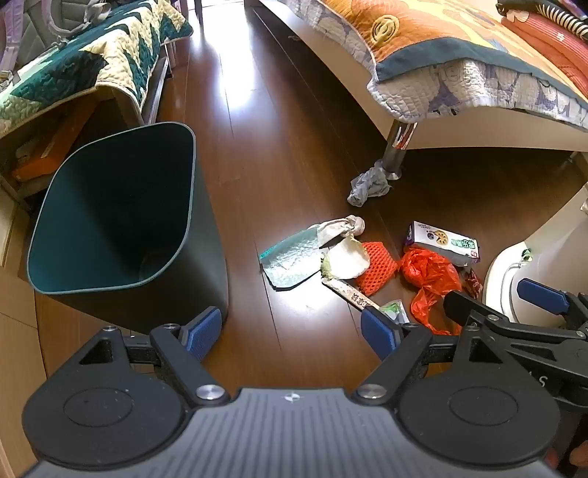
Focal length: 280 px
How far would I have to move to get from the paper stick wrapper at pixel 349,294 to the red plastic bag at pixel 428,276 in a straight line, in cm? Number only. 16.5
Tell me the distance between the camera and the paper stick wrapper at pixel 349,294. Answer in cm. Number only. 50.0
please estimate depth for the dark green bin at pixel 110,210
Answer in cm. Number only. 38.3
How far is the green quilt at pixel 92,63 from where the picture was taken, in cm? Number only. 30.5
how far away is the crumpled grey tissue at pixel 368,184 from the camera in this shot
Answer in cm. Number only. 59.0
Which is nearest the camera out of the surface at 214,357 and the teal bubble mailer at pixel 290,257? surface at 214,357
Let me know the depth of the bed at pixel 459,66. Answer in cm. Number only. 30.0
